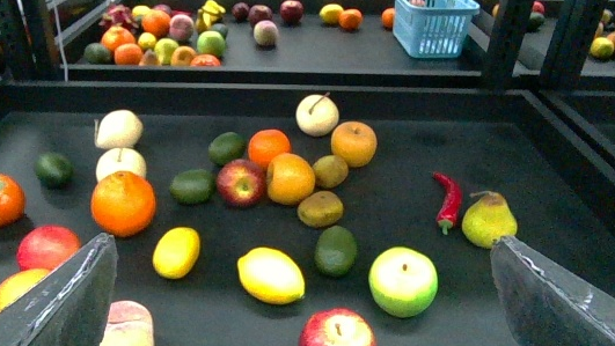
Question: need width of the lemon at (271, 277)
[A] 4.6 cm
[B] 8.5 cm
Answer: [B]

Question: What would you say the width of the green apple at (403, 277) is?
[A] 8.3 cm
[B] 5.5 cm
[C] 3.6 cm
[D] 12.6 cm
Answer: [A]

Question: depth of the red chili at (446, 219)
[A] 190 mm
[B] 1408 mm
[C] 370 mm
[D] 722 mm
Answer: [D]

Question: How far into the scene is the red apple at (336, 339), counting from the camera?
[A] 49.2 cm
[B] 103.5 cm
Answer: [A]

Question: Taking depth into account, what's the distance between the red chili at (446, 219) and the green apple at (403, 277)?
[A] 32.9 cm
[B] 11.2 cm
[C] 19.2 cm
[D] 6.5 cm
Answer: [C]

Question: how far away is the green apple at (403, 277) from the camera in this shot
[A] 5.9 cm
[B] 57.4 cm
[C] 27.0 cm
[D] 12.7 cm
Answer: [B]

